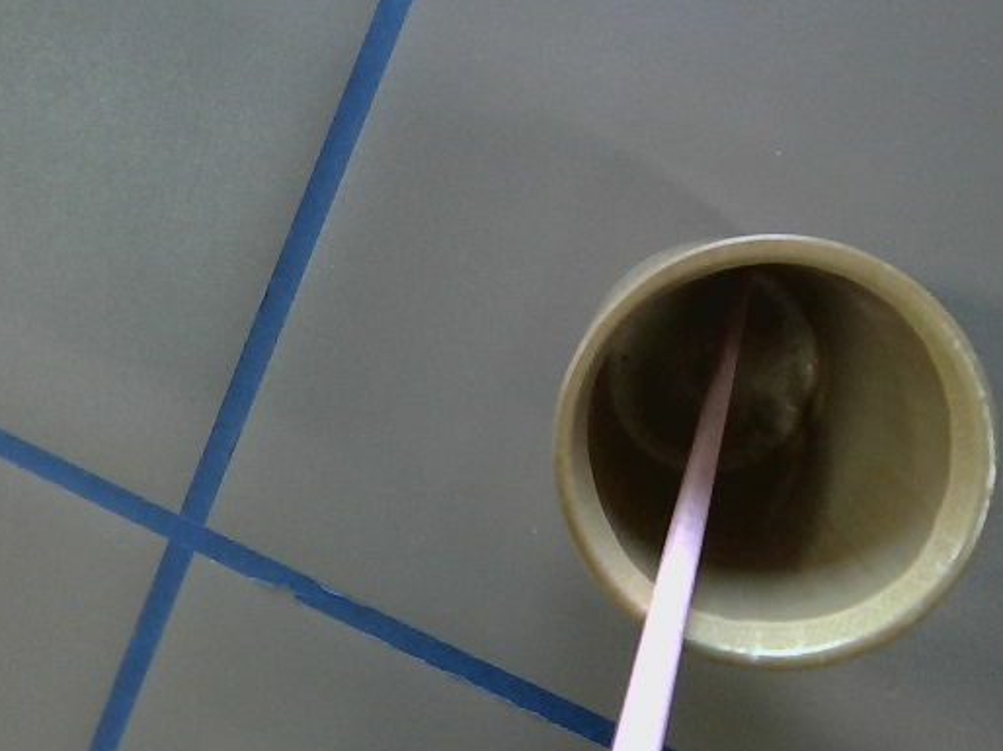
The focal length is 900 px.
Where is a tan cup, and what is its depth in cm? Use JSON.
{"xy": [857, 455], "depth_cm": 23.3}
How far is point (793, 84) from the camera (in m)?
0.288
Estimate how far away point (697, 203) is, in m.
0.295
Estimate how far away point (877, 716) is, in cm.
30.3
